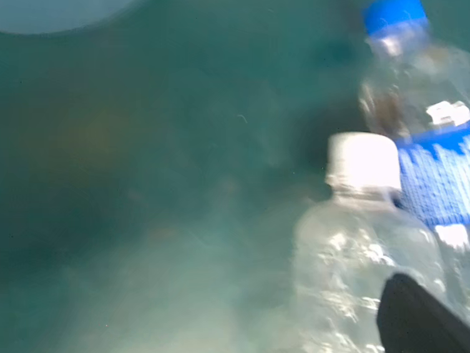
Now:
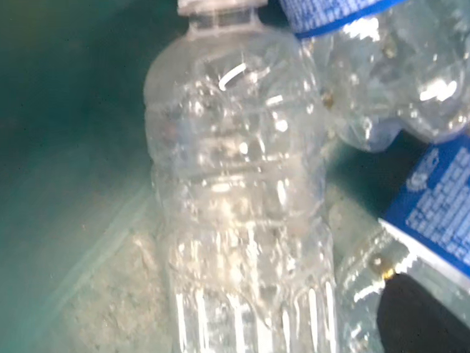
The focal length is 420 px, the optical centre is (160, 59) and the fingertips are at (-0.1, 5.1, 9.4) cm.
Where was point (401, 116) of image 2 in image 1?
out of view
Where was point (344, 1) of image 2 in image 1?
[461, 205]
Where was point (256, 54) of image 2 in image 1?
[399, 227]
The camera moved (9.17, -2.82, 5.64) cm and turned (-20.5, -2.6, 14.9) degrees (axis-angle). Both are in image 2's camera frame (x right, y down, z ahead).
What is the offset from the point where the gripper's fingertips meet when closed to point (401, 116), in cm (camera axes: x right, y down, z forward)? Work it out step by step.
Same point in image 1: out of view, so can't triangulate
Estimated depth ≈ 14.1 cm
Right of the camera = (x - centre x) × depth / focal length = (401 - 160) × 14.1 / 420 = 8.1 cm
Down from the camera = (y - centre y) × depth / focal length = (116 - 59) × 14.1 / 420 = 1.9 cm
Offset = (right, down, depth) - fingertips = (8.1, 1.9, 14.1) - (-0.1, 5.1, 9.4) = (8.2, -3.2, 4.7) cm
Would the fingertips close on that exact spot? no
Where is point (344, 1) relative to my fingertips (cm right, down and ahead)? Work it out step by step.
Same point in image 1: (461, 205)
Lens distortion: small
With the camera's turn undone = (461, 205) rotated by (20.5, 2.6, -14.9) degrees = (491, -31)
Disparity in x = 491 - 344 = 147 px
Pixels from centre = 491 - 160 = 331 px
Depth = (focal length × move right - pixels from centre × move ahead) / disparity = (420 × 9.17 - 331 × 5.64) / 147 = (3851.4 - 1866.84) / 147 = 1984.56 / 147 = 13.5 cm
Right of the camera ≈ 5.9 cm
Down from the camera ≈ -1.7 cm
Offset = (right, down, depth) - fingertips = (5.9, -1.7, 13.5) - (-0.1, 5.1, 9.4) = (6.0, -6.8, 4.1) cm
Would the fingertips close on that exact spot? no
